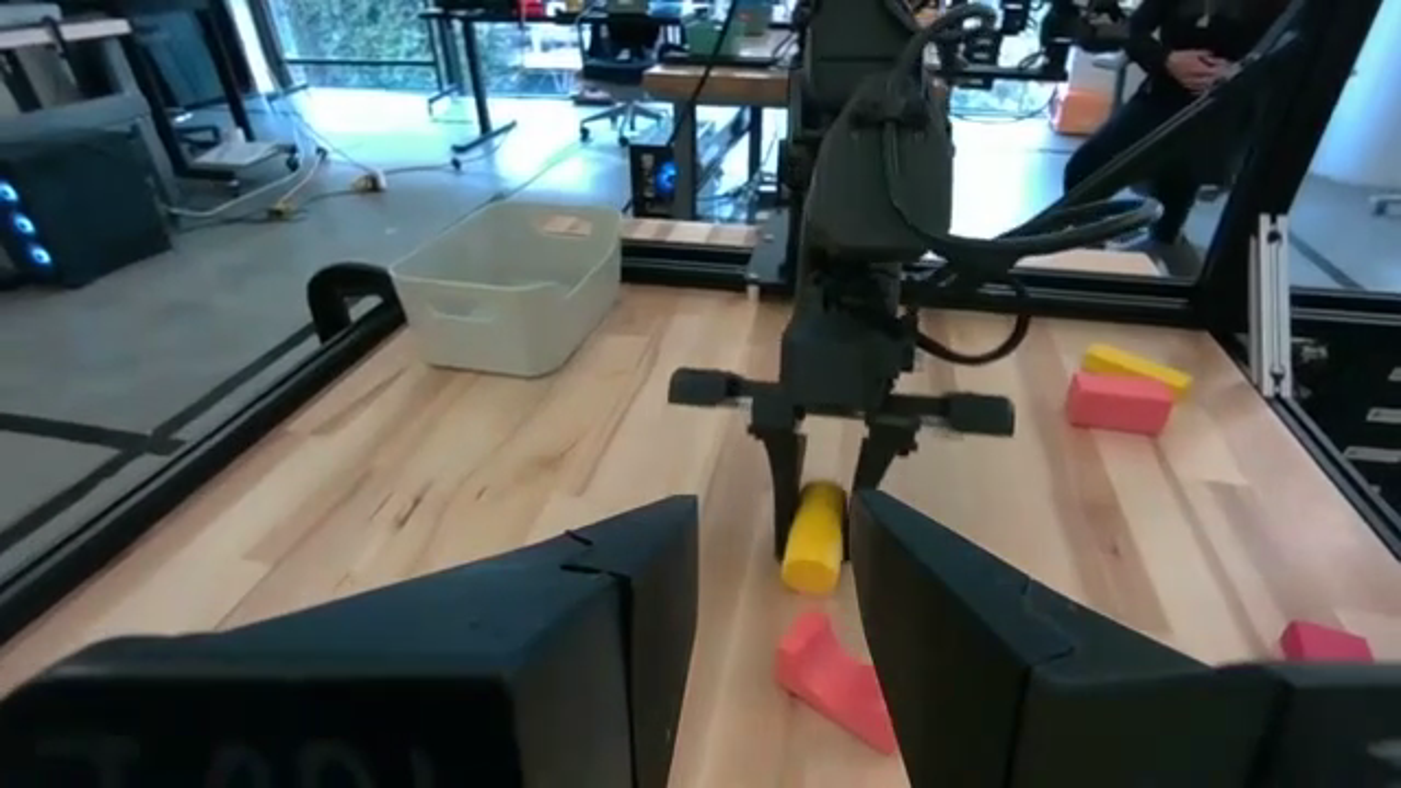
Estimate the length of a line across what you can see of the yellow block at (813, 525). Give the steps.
True size ≈ 6.6 cm
Edges: (810, 594), (815, 482)
Apparent size = √((815 - 810)² + (594 - 482)²) = 112 px
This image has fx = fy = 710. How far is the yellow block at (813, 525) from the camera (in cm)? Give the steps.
Depth = focal length × true size / apparent size = 710 × 6.6 / 112 = 41.8 cm
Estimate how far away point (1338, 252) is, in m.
2.896
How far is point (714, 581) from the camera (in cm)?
39.6
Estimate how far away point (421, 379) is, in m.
0.575
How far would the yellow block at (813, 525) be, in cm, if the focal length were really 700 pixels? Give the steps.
Depth = focal length × true size / apparent size = 700 × 6.6 / 112 = 41.2 cm
